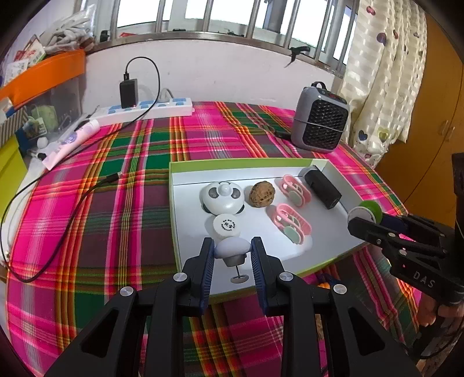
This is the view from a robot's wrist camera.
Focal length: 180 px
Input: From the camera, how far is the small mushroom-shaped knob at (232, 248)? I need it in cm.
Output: 10.9
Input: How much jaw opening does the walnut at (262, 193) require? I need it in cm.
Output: 2.8
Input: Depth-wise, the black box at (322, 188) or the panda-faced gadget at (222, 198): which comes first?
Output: panda-faced gadget
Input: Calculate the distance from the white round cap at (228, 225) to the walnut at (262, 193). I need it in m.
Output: 0.055
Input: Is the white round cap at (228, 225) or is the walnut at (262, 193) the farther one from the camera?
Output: walnut
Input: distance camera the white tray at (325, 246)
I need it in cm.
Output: 18.2
